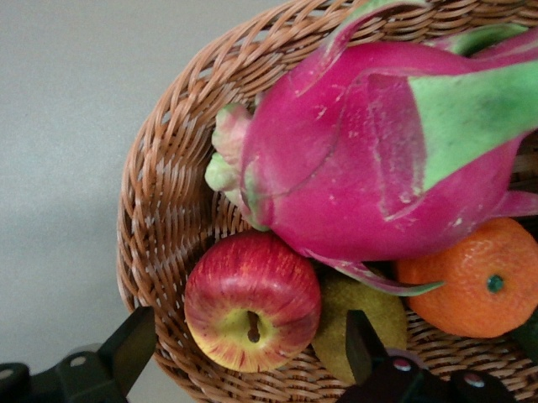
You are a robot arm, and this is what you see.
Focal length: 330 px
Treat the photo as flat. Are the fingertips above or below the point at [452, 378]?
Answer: The fingertips appear above the point at [452, 378] in the photo.
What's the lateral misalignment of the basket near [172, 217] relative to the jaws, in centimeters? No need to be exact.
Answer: The lateral move that lines the hand up with the basket near [172, 217] is 4 centimeters left.
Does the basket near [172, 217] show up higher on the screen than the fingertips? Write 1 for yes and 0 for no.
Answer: 1.
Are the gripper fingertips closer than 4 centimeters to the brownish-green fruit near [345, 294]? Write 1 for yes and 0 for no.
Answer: 0
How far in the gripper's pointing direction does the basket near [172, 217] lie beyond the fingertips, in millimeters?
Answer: Only counting the approach direction, the basket near [172, 217] is forward of the fingertip plane by 17 millimeters.
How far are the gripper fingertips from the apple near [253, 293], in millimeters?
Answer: Measured from the fingertips, the apple near [253, 293] is 27 millimeters away.
